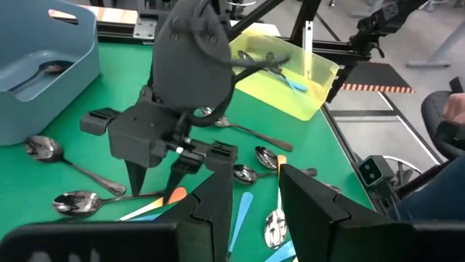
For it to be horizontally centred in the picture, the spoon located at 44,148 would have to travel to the right.
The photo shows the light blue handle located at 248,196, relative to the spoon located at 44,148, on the right.
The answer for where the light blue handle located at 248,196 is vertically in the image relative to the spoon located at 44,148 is down.
